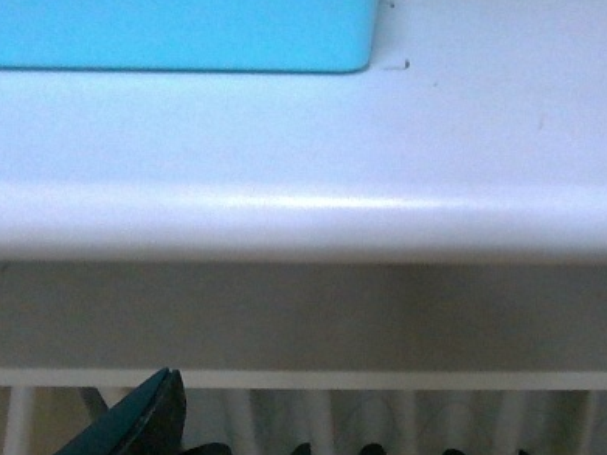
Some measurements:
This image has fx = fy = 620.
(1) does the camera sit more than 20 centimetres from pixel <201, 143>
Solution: Yes.
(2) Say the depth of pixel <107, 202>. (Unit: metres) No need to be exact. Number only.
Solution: 0.23
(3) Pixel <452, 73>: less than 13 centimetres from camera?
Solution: No.
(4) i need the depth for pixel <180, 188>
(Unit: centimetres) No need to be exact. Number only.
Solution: 23
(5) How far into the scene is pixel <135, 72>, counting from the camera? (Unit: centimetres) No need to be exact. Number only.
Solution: 32
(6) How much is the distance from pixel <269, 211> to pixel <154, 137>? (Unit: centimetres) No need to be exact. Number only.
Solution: 7
